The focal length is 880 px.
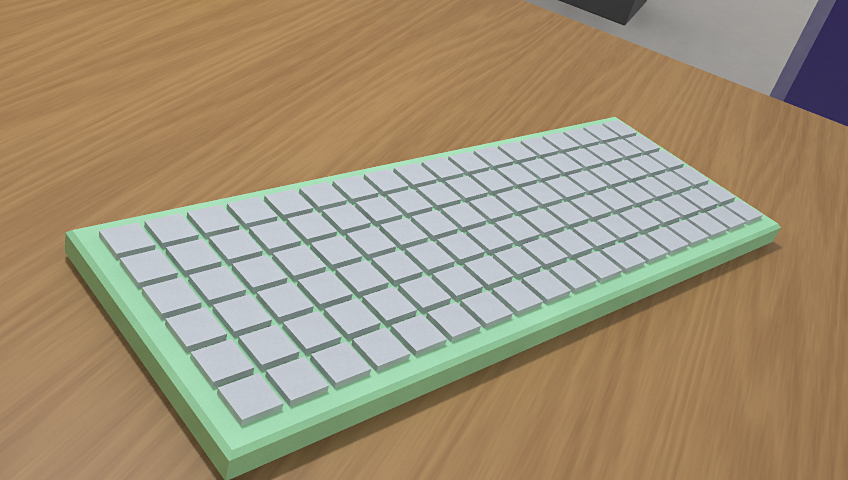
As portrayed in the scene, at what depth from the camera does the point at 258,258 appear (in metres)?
0.36

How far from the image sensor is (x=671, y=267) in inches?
17.11

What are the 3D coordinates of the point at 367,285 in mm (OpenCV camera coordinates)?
(-23, 19, 359)

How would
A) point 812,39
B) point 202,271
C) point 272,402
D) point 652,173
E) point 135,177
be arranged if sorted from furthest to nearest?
point 812,39 → point 652,173 → point 135,177 → point 202,271 → point 272,402

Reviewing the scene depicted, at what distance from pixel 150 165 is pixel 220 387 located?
166 mm

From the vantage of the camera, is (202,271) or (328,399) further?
(202,271)

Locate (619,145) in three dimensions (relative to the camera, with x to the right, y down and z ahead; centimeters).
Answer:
(11.8, -5.7, 52.9)

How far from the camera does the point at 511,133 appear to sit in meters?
0.55

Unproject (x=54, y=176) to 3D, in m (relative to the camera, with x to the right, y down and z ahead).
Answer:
(-0.167, -0.029, 0.397)

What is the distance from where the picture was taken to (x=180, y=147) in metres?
0.44

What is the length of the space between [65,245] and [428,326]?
14.9 cm

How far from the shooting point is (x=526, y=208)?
0.44 metres

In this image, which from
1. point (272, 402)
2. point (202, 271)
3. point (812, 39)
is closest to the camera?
point (272, 402)

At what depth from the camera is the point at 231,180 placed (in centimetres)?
42.9

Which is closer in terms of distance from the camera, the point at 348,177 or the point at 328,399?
the point at 328,399

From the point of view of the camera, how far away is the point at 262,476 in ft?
0.95

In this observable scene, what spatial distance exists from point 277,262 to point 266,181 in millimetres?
86

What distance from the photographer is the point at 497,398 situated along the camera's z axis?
1.144 feet

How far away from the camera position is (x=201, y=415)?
0.947ft

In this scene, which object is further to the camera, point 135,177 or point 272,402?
point 135,177

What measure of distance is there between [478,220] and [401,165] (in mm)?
57

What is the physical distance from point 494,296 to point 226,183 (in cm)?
14.5

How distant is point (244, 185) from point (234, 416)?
0.16 metres
